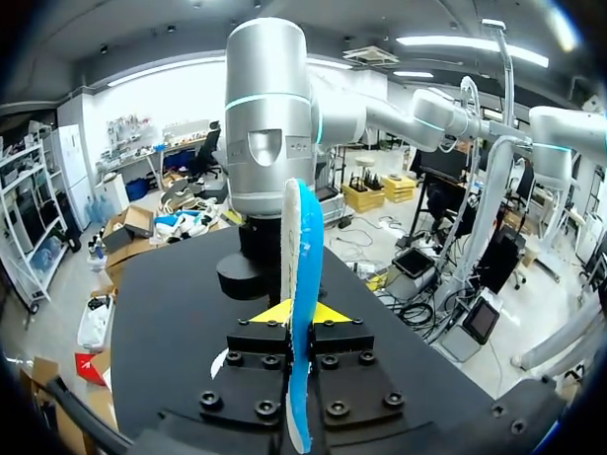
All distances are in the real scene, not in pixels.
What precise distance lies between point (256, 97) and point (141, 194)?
4.227m

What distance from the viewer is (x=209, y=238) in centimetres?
68.7

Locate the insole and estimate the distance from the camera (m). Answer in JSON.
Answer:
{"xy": [300, 290], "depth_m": 0.088}

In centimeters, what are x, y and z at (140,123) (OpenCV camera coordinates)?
(-340.1, -216.2, 295.4)

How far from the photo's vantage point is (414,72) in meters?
3.975

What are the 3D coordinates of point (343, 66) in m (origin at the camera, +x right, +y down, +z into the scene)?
(1.150, -4.530, 4.516)

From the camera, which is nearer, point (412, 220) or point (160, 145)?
point (412, 220)

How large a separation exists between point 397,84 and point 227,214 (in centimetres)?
670.8

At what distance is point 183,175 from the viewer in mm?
3288

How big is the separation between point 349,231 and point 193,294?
1.795 metres

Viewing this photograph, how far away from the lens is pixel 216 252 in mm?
625

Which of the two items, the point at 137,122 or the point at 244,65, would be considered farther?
the point at 137,122

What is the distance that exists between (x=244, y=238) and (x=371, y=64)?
6277 millimetres

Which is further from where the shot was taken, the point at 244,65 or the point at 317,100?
the point at 317,100

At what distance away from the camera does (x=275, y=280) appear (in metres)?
0.220

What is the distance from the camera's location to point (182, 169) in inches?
133.57

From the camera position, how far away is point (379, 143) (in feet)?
18.661

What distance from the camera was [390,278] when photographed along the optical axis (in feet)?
3.963
